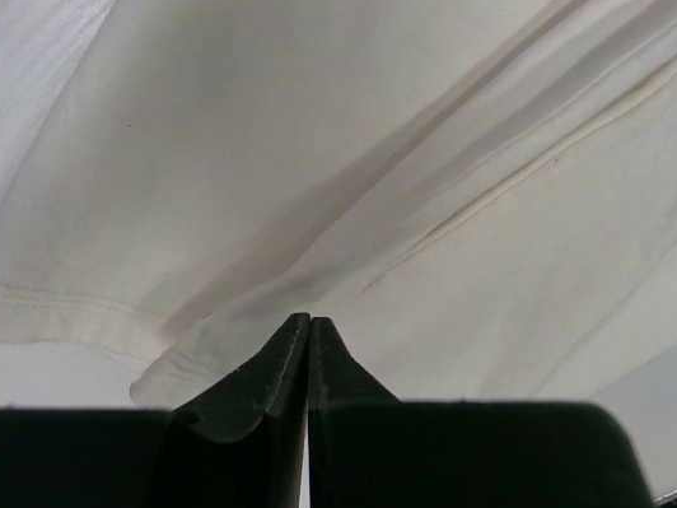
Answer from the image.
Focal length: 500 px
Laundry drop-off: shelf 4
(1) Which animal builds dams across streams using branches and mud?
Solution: The beaver
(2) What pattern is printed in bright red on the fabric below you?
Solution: None, the fabric is plain off-white.
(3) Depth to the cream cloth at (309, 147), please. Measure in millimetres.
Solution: Seen from the camera, the cream cloth at (309, 147) lies at a depth of 150 mm.
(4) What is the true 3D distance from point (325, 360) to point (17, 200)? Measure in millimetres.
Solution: Going straight from point (325, 360) to point (17, 200) covers 112 mm.
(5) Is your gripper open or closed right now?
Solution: Closed, or very nearly so.
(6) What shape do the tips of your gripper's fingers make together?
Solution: Together they taper upward into a pointed, roughly triangular shape.
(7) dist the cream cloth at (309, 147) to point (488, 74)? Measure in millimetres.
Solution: The real-world distance between the cream cloth at (309, 147) and point (488, 74) is approximately 55 mm.
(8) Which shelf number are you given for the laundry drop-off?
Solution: Shelf 4
